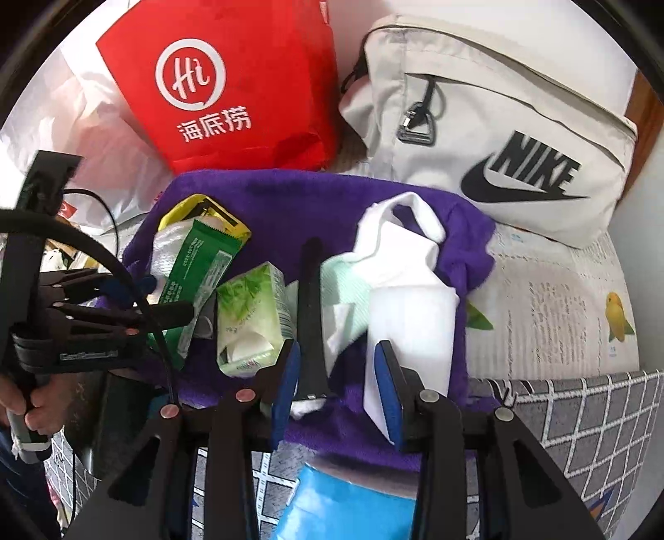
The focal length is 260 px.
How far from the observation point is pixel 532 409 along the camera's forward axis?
133 millimetres

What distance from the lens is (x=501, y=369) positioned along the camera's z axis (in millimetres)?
161

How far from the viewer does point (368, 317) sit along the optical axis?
0.162 meters

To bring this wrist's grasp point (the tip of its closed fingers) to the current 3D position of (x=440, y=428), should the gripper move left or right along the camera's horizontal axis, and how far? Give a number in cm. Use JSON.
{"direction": "right", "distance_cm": 2.9}

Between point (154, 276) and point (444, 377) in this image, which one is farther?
point (154, 276)

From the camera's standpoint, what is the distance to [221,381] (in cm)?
17.5

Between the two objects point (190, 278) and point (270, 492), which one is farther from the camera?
point (190, 278)

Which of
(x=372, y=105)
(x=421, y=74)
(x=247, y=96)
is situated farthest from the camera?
(x=372, y=105)

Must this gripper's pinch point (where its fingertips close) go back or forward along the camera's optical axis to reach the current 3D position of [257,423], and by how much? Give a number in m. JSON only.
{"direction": "back", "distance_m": 0.063}

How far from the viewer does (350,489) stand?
3.73 inches

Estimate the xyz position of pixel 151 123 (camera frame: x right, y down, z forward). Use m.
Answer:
(-0.221, -0.188, 0.197)

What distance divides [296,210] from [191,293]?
125 millimetres

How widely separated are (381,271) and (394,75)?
17.2 cm

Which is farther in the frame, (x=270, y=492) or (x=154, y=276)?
(x=154, y=276)

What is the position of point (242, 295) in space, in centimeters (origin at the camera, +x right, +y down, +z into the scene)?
(-6.9, 1.0, 17.8)

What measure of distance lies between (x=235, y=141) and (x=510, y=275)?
0.994ft

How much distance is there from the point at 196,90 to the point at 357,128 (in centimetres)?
16.9

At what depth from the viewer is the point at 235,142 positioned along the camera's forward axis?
8.90 inches

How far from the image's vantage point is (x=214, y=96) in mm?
173

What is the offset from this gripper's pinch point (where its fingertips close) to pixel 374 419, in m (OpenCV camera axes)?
(0.020, 0.044, 0.004)

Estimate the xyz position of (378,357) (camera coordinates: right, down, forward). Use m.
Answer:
(0.020, 0.036, 0.118)

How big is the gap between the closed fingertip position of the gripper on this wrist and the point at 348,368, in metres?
0.045

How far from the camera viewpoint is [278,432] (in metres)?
0.067

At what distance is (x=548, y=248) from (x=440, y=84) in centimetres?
19.8

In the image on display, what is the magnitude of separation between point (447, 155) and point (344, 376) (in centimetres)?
18.9

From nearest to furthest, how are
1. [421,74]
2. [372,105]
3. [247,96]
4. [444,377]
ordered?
[444,377] < [421,74] < [247,96] < [372,105]

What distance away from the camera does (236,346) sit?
0.159 metres
